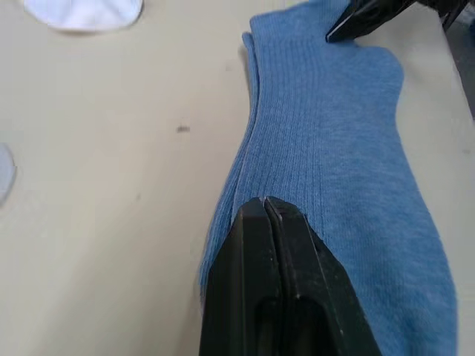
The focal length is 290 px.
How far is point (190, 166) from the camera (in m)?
0.135
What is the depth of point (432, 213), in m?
0.124
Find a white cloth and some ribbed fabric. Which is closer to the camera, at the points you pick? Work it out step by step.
White cloth: pixel (67, 15), depth: about 20.2 cm
Ribbed fabric: pixel (320, 150), depth: about 13.4 cm
Depths: 13.4 < 20.2
Closer to the camera: ribbed fabric
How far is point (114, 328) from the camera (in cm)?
9.7
